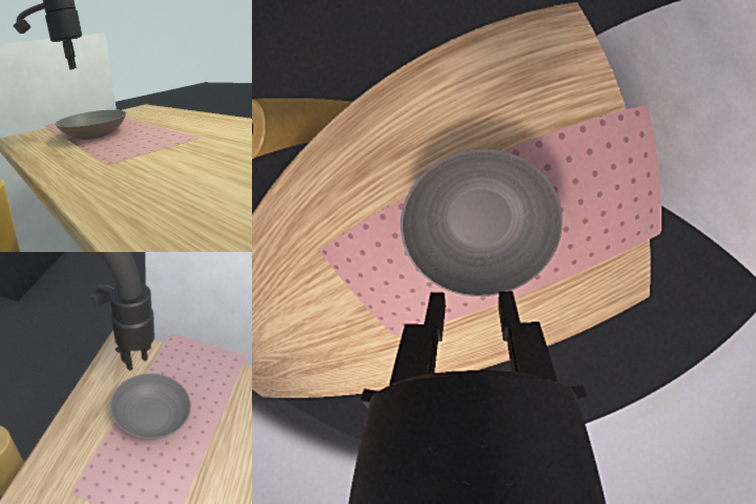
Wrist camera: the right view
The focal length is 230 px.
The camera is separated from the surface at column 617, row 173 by 28.7 cm.
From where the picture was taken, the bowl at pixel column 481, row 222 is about 29.2 cm away.
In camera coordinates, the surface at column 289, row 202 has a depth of 22.9 cm.
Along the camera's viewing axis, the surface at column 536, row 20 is 17.3 cm out.
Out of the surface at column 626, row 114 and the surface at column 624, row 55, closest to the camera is the surface at column 626, row 114.
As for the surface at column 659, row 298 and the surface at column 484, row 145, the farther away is the surface at column 659, row 298.
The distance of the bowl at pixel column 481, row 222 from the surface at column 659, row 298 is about 181.4 cm.
